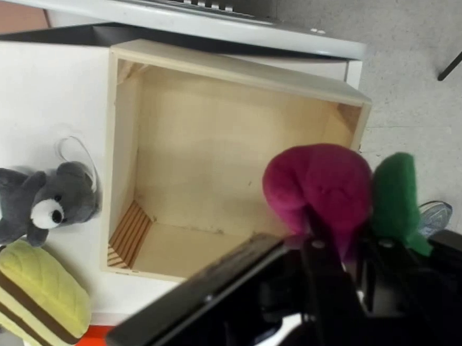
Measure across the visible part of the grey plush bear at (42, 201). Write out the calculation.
Real span ~ 4.4 cm
Endpoints: (40, 171), (46, 238)
Span in pixels = sqrt((46 - 40)**2 + (238 - 171)**2) = 67 px
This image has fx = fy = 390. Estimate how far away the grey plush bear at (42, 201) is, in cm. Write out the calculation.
Distance from the camera = focal length * real span / span in pixels = 390 * 4.4 / 67 = 25.6 cm
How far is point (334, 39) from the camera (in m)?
0.212
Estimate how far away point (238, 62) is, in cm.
21.8
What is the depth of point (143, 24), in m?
0.186
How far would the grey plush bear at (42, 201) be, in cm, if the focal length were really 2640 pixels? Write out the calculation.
Distance from the camera = focal length * real span / span in pixels = 2640 * 4.4 / 67 = 173.4 cm
